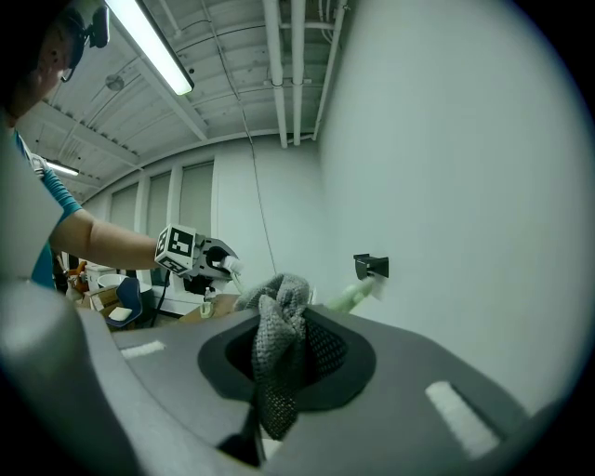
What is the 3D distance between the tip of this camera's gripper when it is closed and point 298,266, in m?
1.681

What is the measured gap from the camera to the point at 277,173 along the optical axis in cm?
180.2

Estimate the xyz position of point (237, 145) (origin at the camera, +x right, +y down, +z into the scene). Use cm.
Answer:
(-89.2, -135.4, 182.6)

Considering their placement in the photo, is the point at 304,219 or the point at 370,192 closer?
the point at 370,192

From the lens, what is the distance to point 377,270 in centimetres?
61.8

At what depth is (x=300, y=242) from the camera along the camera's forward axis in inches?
69.30

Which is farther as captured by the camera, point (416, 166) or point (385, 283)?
point (385, 283)

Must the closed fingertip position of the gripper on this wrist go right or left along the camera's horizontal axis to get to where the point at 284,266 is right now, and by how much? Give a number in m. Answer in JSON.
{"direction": "left", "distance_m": 0.148}

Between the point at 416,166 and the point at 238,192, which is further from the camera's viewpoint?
the point at 238,192

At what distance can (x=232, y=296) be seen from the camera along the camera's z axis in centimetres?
159.3

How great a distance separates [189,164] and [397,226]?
9.605 feet

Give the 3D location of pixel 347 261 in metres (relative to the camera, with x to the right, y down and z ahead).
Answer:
(0.425, 0.228, 1.109)

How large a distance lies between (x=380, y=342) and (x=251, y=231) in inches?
71.93

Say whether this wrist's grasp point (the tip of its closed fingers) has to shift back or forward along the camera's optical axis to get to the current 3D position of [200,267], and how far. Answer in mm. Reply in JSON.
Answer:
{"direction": "forward", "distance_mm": 177}

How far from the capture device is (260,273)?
1.739 metres

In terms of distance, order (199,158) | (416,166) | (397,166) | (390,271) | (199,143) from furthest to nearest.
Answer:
(199,158) > (199,143) > (390,271) > (397,166) > (416,166)

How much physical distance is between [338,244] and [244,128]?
1.969 metres

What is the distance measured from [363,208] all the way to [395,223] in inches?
11.95

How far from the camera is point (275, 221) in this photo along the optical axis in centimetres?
177.3

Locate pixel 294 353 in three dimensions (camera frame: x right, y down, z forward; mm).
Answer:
(-1, 78, 74)

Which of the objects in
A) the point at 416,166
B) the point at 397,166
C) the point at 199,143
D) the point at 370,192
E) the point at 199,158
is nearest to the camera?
the point at 416,166

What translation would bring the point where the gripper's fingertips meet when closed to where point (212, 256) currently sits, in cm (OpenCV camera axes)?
(-21.8, 0.6, 23.3)

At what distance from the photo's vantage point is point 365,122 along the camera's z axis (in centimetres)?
60.8

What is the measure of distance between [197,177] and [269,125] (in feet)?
4.705

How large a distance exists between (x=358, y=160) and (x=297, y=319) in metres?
0.961

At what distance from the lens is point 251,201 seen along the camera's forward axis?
1.783m

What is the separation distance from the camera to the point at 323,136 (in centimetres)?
145.1
